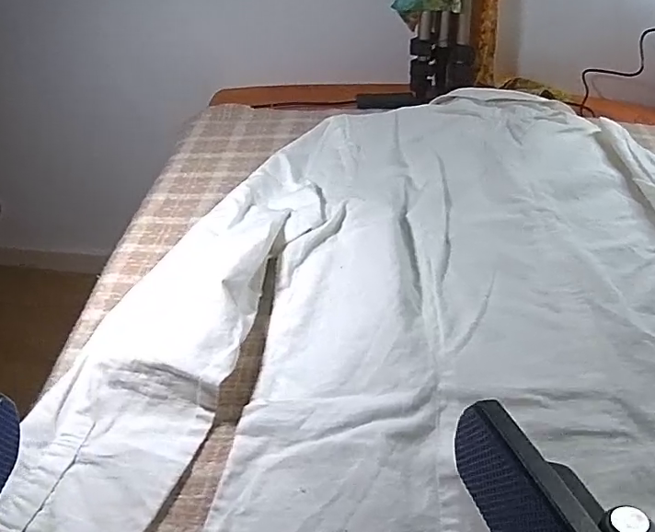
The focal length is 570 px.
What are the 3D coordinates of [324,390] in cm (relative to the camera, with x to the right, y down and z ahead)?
(-0.1, 7.2, 32.4)

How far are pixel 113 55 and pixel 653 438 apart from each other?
738 mm

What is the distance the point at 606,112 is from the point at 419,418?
530 mm

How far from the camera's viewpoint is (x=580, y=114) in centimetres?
62.4

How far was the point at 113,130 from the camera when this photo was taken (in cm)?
75.9

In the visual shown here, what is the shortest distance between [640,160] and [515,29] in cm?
24.6

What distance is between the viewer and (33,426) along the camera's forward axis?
0.987 ft

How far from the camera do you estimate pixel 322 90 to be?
2.192 ft

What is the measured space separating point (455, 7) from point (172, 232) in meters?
0.39

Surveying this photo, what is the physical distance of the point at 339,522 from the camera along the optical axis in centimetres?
26.2

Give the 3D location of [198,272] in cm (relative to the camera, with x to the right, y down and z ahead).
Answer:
(-8.4, 0.5, 36.1)

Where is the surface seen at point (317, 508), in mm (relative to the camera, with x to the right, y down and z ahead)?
(-1, 123, 269)

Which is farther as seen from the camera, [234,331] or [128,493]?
[234,331]

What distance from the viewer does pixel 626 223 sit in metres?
0.45

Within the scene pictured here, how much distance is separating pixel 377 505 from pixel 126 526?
129 millimetres

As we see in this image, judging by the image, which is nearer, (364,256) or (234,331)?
(234,331)

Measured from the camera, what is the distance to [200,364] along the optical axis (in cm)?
31.1

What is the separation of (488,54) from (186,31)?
379 mm

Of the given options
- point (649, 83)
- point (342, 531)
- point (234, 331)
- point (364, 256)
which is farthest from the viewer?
point (649, 83)

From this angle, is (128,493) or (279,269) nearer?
(128,493)

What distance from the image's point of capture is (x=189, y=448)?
29.8 centimetres

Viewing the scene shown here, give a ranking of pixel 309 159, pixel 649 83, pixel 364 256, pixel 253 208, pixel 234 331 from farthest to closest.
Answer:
pixel 649 83 → pixel 309 159 → pixel 253 208 → pixel 364 256 → pixel 234 331

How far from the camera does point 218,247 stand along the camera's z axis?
0.39m
